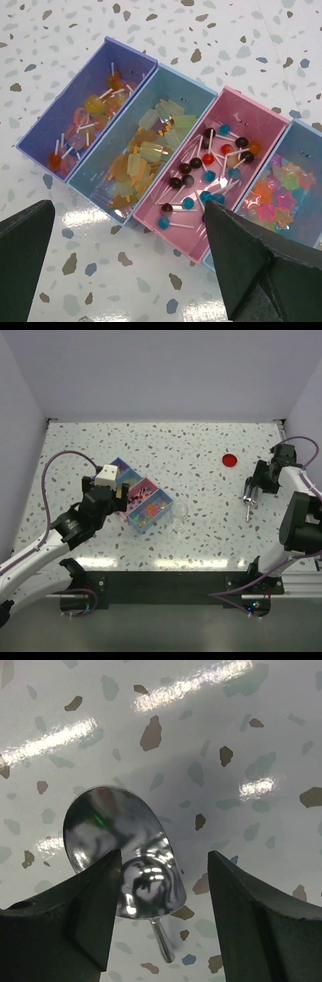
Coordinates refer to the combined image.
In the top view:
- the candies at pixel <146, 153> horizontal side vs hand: right
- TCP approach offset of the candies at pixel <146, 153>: 5.6 in
